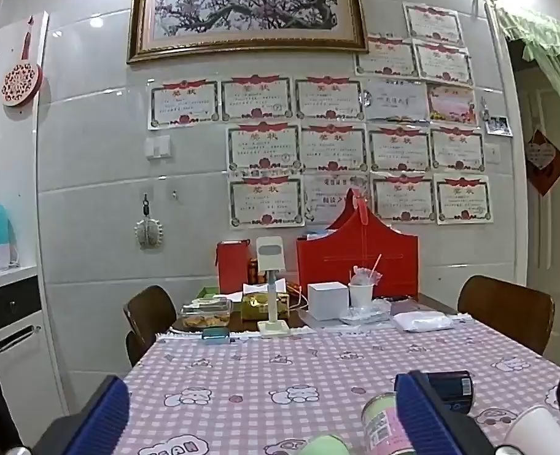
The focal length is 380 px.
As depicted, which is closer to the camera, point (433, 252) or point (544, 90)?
point (433, 252)

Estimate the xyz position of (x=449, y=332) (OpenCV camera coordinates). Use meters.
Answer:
(0.409, 0.240, 0.818)

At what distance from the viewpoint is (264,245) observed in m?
0.92

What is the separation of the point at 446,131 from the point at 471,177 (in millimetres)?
219

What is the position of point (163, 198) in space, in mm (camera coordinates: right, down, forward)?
(-442, -119, 1395)

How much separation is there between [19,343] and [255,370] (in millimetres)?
1064

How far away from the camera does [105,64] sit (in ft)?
4.49

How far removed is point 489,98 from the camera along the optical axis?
1.45 m

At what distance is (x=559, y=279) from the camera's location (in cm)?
192.3

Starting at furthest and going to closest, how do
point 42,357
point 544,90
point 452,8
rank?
point 544,90
point 452,8
point 42,357

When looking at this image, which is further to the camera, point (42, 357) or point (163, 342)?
point (42, 357)

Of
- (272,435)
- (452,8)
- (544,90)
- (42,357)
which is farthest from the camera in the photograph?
(544,90)

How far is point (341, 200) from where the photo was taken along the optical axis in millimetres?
1429

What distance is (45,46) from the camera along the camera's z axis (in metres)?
1.35

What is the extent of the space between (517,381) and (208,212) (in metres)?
1.16

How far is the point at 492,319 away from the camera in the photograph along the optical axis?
97.2cm

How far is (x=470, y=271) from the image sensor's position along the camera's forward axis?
1463 mm

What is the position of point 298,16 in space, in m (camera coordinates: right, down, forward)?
(0.083, -0.873, 1.388)

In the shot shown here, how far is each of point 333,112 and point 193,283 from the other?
2.798 feet

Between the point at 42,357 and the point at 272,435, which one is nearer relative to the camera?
the point at 272,435

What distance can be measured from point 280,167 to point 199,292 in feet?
1.85

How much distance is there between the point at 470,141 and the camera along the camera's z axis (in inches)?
57.11

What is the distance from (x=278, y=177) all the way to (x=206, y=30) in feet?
2.24
